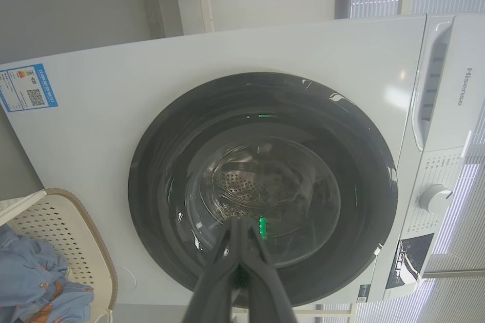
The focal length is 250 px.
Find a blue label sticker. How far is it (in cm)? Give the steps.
Location: (21, 83)
Edges: (20, 67), (27, 109)
Apparent size = sqrt((27 - 20)**2 + (109 - 67)**2) = 43 px
Actual size ~ 6.7 cm
Distance from the camera = focal length * actual size / apparent size = 250 * 6.7 / 43 = 39.0 cm
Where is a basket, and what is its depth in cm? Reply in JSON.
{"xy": [46, 215], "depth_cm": 43.2}
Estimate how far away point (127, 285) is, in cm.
61.2
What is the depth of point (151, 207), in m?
0.462
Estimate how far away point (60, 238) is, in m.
0.473
